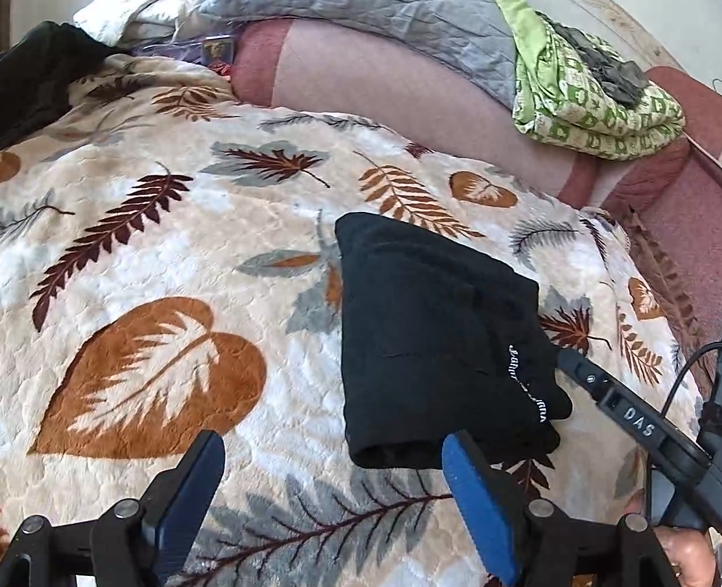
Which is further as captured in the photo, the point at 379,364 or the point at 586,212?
the point at 586,212

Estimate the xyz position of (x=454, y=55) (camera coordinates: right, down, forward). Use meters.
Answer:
(0.175, -0.436, 0.530)

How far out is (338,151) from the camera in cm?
46.1

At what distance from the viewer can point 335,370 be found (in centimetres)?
23.4

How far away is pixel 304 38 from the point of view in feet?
1.705

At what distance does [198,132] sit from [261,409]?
399 millimetres

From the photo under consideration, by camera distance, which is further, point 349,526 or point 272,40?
point 272,40

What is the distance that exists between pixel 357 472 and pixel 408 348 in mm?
77

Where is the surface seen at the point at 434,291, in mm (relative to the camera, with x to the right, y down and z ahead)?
(49, -2, 238)

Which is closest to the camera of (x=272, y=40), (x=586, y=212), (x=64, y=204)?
(x=64, y=204)

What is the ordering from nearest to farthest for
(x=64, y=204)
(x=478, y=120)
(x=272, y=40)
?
(x=64, y=204)
(x=272, y=40)
(x=478, y=120)

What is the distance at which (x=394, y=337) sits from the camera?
0.203 m

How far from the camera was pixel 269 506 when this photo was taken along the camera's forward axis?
0.519 ft

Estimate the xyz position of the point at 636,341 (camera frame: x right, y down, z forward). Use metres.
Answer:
(0.406, 0.054, 0.407)

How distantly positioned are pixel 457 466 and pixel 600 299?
418mm

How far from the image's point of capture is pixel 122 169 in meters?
0.308

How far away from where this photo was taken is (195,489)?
79mm

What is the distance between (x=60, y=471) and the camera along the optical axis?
0.407ft

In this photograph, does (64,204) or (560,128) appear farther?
(560,128)

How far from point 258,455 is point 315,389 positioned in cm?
5.8

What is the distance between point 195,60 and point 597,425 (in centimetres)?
81.4

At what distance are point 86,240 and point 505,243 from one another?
465mm

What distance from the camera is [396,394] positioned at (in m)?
0.177
